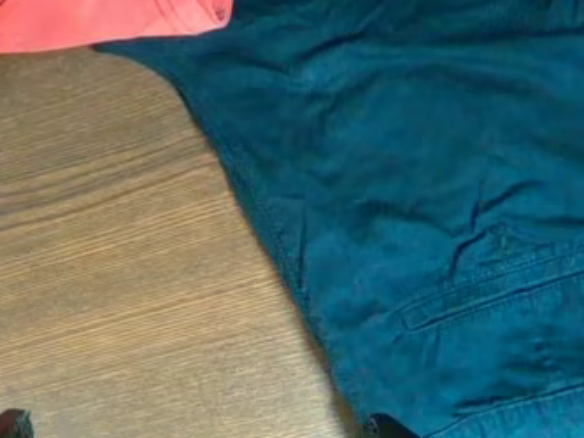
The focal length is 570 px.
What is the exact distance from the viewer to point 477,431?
32.6cm

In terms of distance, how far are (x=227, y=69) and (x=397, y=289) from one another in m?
0.16

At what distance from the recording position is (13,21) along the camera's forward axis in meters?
0.31

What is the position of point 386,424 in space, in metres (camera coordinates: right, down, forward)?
(0.014, 0.031, 0.089)

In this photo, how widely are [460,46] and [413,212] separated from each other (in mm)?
97

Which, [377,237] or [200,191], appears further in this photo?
[200,191]

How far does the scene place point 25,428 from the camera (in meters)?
0.09

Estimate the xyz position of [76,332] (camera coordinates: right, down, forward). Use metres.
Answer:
(-0.134, 0.071, 0.336)

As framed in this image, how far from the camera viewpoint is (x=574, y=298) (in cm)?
33.6

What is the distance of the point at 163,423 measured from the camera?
33.7 cm

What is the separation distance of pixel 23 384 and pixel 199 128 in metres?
0.20

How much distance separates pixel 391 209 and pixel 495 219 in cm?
5.7

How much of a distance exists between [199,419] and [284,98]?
197mm

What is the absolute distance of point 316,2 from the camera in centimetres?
33.8

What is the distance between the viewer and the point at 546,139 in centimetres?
33.7

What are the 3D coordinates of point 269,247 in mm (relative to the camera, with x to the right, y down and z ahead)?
(-14, 17, 330)

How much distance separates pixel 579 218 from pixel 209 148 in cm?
20.8

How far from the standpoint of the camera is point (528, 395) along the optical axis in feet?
1.08

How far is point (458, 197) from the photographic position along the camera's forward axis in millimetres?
334
